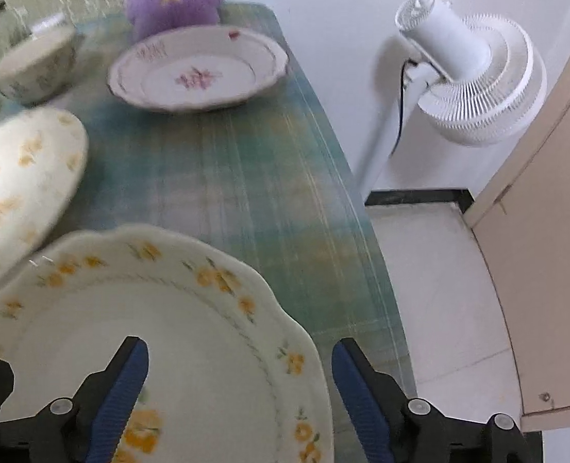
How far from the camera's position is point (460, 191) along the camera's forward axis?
116.5cm

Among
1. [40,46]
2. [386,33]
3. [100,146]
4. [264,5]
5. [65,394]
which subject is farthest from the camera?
[386,33]

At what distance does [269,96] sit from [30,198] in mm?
235

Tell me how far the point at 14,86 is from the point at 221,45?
0.24 m

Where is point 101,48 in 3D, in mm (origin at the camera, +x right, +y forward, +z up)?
(-252, 350, 277)

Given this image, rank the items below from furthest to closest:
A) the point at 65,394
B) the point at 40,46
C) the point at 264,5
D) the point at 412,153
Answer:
the point at 412,153 → the point at 264,5 → the point at 40,46 → the point at 65,394

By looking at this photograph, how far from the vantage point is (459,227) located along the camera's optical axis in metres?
1.16

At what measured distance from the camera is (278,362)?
0.485ft

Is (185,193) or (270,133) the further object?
(270,133)

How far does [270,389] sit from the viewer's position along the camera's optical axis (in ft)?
0.50

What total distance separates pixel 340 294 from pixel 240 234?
2.91 inches

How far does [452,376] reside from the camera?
858 millimetres

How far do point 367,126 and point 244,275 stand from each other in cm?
75.3

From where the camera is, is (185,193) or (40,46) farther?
(40,46)

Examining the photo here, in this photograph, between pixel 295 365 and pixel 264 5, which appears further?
pixel 264 5

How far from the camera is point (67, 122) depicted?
0.700ft

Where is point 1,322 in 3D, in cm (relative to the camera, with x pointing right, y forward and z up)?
(-16.5, 12.5, -5.1)

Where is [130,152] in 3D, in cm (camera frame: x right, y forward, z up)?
(-12.6, 23.7, 6.9)

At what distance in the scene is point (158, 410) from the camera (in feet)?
0.47

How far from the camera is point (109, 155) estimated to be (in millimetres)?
235

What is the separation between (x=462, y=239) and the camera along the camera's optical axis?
1.13m

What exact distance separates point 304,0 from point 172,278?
562 mm

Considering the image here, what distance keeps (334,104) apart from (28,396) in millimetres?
769
